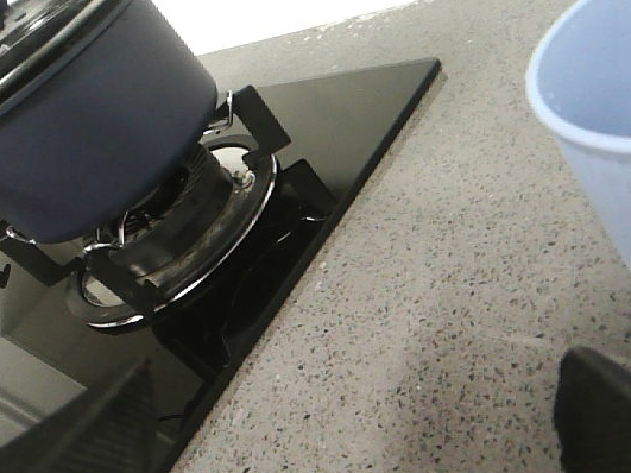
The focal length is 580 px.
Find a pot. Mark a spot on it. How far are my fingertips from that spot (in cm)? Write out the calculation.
Where the fingertips would meet: pixel (363, 395), depth ≈ 11.7 cm
Pot: pixel (95, 100), depth ≈ 29.2 cm
Forward = object depth − fingertip depth = 29.2 − 11.7 = 17.5 cm
Right of the fingertips ≈ -13.2 cm
Down from the fingertips ≈ -10.0 cm
Straight-line distance = √(forward² + right² + down²) = √(17.5² + (-13.2)² + (-10.0)²) = 24.1 cm
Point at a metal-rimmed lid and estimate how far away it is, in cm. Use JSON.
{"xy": [7, 60], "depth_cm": 27.6}
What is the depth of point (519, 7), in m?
0.40
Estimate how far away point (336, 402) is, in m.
0.25
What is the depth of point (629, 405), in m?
0.09
